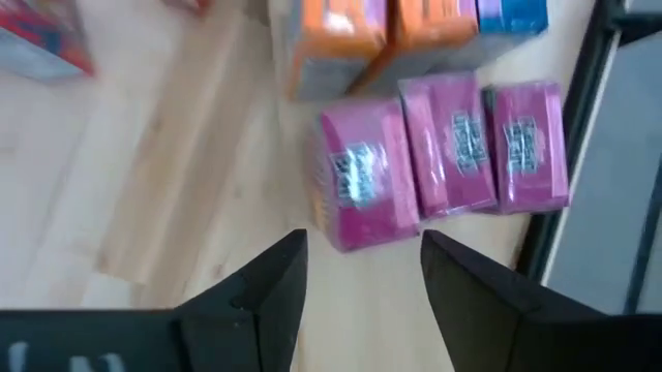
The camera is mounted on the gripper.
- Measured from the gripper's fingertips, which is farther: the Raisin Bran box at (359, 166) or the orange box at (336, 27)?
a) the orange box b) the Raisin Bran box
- a)
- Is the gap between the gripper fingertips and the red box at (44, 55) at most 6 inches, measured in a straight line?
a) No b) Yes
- a)
